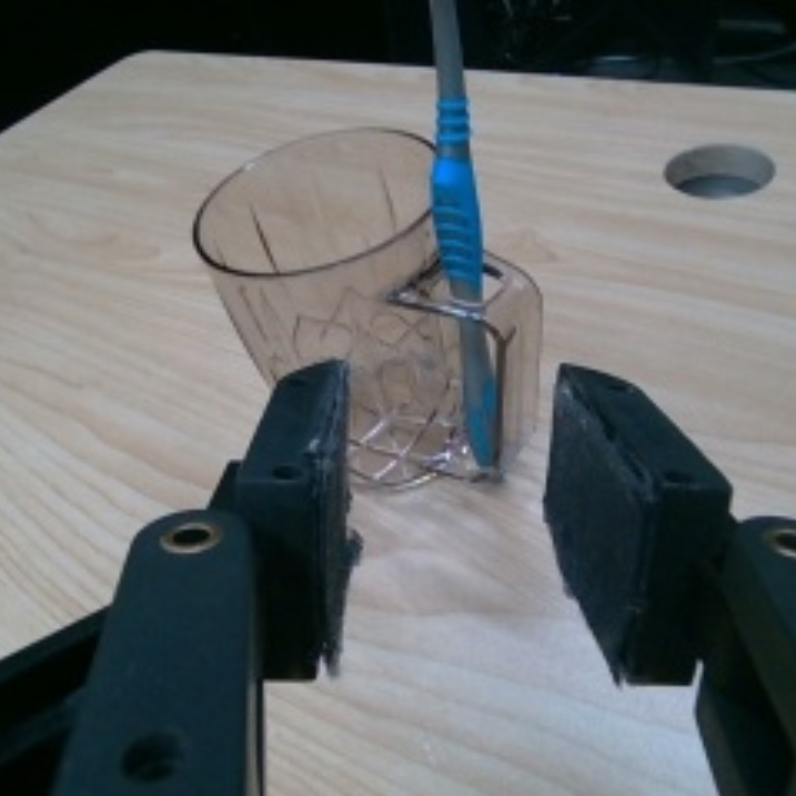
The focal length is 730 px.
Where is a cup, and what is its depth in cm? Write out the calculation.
Position in the image: (311, 231)
Edges: (269, 154), (502, 471)
Size in the image = √((502 − 269)² + (471 − 154)²) = 393 px
Actual size ≈ 12.8 cm
Depth = focal length × actual size ÷ size in the image = 730 × 12.8 ÷ 393 = 23.8 cm
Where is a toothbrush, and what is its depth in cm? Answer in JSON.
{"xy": [454, 178], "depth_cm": 17.5}
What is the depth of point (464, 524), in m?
0.243
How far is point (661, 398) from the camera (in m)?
0.262
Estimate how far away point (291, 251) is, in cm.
26.1
